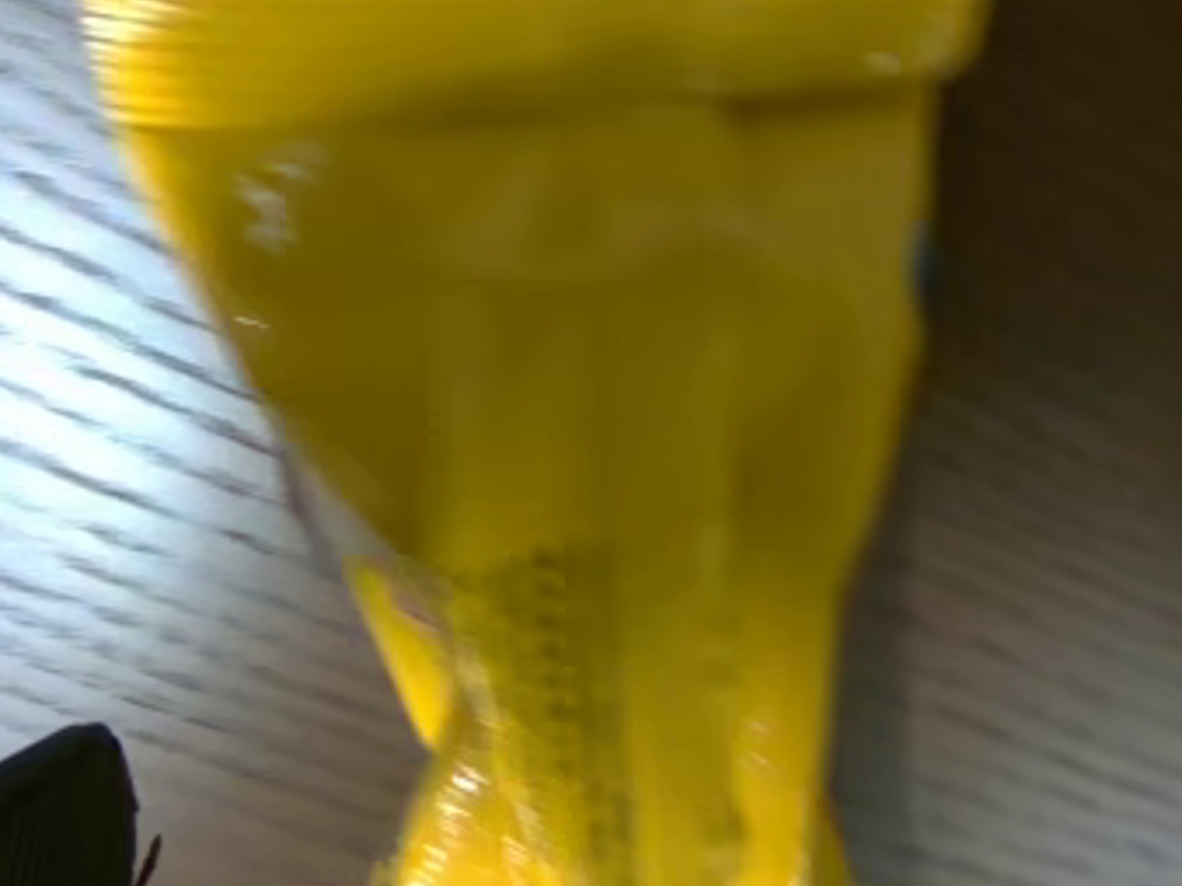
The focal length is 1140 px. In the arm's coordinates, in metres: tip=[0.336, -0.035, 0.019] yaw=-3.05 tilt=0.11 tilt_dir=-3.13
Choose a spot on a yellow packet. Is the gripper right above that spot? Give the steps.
Yellow packet: pixel (542, 176)
Where the gripper would land: (662, 797)
Offset right in the image ≈ -0.007 m
Offset up in the image ≈ 0.051 m
Image right, in the arm's axes = (cos(yaw), sin(yaw)) = (cos(-3.05), sin(-3.05)) = (-0.996, -0.091)
Image up, in the arm's axes = (-sin(yaw), cos(yaw)) = (0.091, -0.996)
Move = offset right * image right + offset up * image up = -0.007 * (-0.996, -0.091) + 0.051 * (0.091, -0.996) = (0.012, -0.050) m
Goal = tip + move = (0.336, -0.035) + (0.012, -0.050) = (0.348, -0.085) m
Distance to move = sqrt(0.012^2 + (-0.050)^2) = 0.051 m
Lined up (within 0.02 m)? 0.051 >= 0.02, so no
